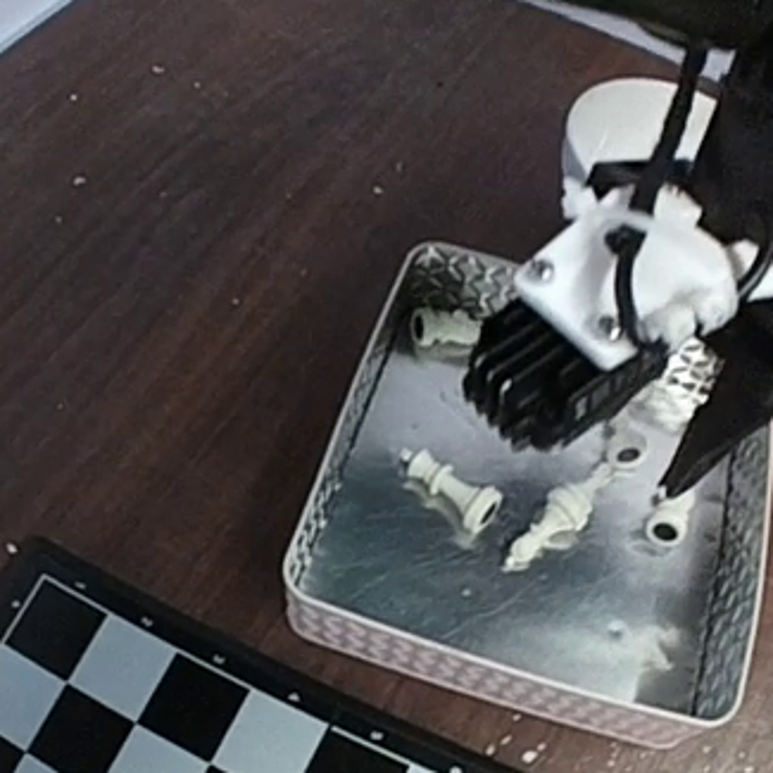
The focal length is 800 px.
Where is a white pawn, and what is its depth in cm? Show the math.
Pixel: (479, 505)
Edge pixels: (419, 450), (491, 519)
Apparent span = sqrt((491 - 419)**2 + (519 - 450)**2) = 100 px
True span ~ 4.1 cm
Distance = focal length * true span / apparent span = 800 * 4.1 / 100 = 32.8 cm
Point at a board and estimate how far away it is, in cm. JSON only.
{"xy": [98, 712], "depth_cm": 27.9}
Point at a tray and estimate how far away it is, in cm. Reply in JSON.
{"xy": [621, 636], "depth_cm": 30.0}
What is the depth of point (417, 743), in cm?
27.2
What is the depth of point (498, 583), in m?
0.313
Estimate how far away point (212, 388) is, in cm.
36.5
